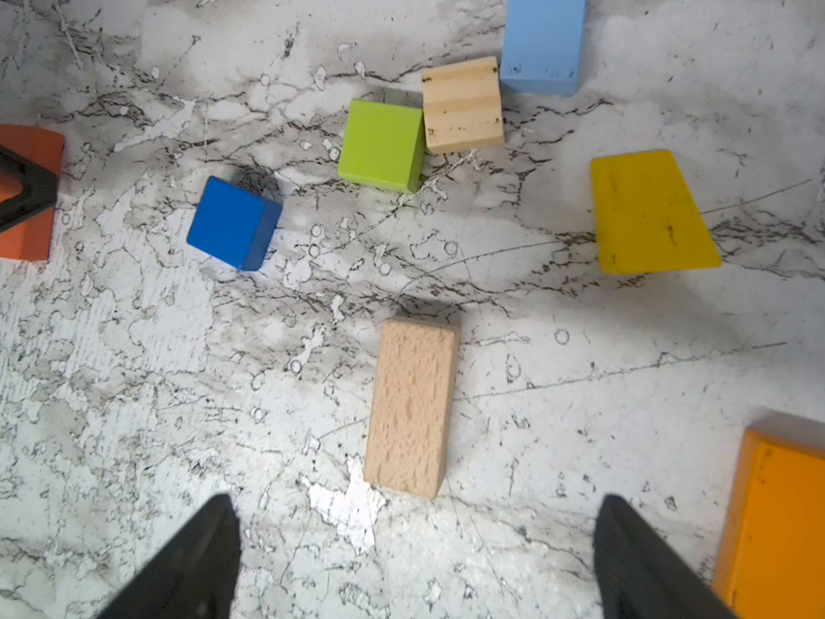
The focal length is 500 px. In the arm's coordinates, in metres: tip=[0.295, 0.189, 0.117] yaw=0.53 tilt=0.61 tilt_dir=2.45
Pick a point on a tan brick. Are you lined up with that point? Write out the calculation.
Tan brick: pixel (412, 408)
Where the gripper would land if it went straight down: (475, 407)
Offset right in the picture ≈ -0.022 m
Offset up in the picture ≈ 0.001 m
Picture right, in the arm's axes = (cos(yaw), sin(yaw)) = (cos(0.53), sin(0.53)) = (0.863, 0.506)
Picture up, in the arm's axes = (-sin(yaw), cos(yaw)) = (-0.506, 0.863)
Move = offset right × picture right + offset up × picture up = -0.022 × (0.863, 0.506) + 0.001 × (-0.506, 0.863) = (-0.019, -0.010) m
Goal = tip + move = (0.295, 0.189) + (-0.019, -0.010) = (0.276, 0.179) m
Distance to move = √((-0.019)² + (-0.010)²) = 0.021 m
Lined up (within 0.02 m)? 0.021 ≥ 0.02, so no
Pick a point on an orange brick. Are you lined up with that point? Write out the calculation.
Orange brick: pixel (784, 541)
Where the gripper would land if it went straight down: (475, 407)
Offset right in the picture ≈ 0.100 m
Offset up in the picture ≈ -0.033 m
Picture right, in the arm's axes = (cos(yaw), sin(yaw)) = (cos(0.53), sin(0.53)) = (0.863, 0.506)
Picture up, in the arm's axes = (-sin(yaw), cos(yaw)) = (-0.506, 0.863)
Move = offset right × picture right + offset up × picture up = 0.100 × (0.863, 0.506) + (-0.033) × (-0.506, 0.863) = (0.103, 0.022) m
Goal = tip + move = (0.295, 0.189) + (0.103, 0.022) = (0.398, 0.211) m
Distance to move = √(0.103² + 0.022²) = 0.105 m
Lined up (within 0.02 m)? 0.105 ≥ 0.02, so no
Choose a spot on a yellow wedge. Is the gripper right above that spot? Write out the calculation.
Yellow wedge: pixel (650, 213)
Where the gripper would land if it went straight down: (475, 407)
Offset right in the picture ≈ 0.062 m
Offset up in the picture ≈ 0.066 m
Picture right, in the arm's axes = (cos(yaw), sin(yaw)) = (cos(0.53), sin(0.53)) = (0.863, 0.506)
Picture up, in the arm's axes = (-sin(yaw), cos(yaw)) = (-0.506, 0.863)
Move = offset right × picture right + offset up × picture up = 0.062 × (0.863, 0.506) + 0.066 × (-0.506, 0.863) = (0.020, 0.088) m
Goal = tip + move = (0.295, 0.189) + (0.020, 0.088) = (0.315, 0.277) m
Distance to move = √(0.020² + 0.088²) = 0.090 m
Lined up (within 0.02 m)? 0.090 ≥ 0.02, so no
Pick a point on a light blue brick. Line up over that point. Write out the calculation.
Light blue brick: pixel (547, 0)
Where the gripper would land if it went straight down: (475, 407)
Offset right in the picture ≈ 0.031 m
Offset up in the picture ≈ 0.143 m
Picture right, in the arm's axes = (cos(yaw), sin(yaw)) = (cos(0.53), sin(0.53)) = (0.863, 0.506)
Picture up, in the arm's axes = (-sin(yaw), cos(yaw)) = (-0.506, 0.863)
Move = offset right × picture right + offset up × picture up = 0.031 × (0.863, 0.506) + 0.143 × (-0.506, 0.863) = (-0.046, 0.139) m
Goal = tip + move = (0.295, 0.189) + (-0.046, 0.139) = (0.249, 0.328) m
Distance to move = √((-0.046)² + 0.139²) = 0.146 m
Lined up before the move (within 0.02 m)? 0.146 ≥ 0.02, so no
